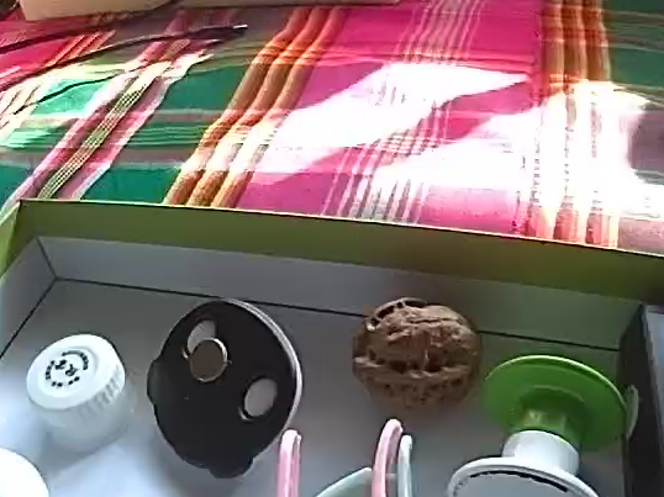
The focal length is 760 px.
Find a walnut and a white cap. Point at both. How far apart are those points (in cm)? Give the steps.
Walnut: pixel (414, 354), depth ≈ 17.4 cm
White cap: pixel (78, 398), depth ≈ 18.6 cm
Difference across the image ≈ 8.4 cm
Depth difference = 18.6 - 17.4 = 1.2 cm
Total distance = sqrt(difference across the image^2 + depth difference^2) = sqrt(8.4^2 + 1.2^2) = 8.5 cm
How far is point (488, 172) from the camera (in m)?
0.252
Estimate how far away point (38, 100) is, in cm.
34.5
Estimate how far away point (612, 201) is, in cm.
23.5
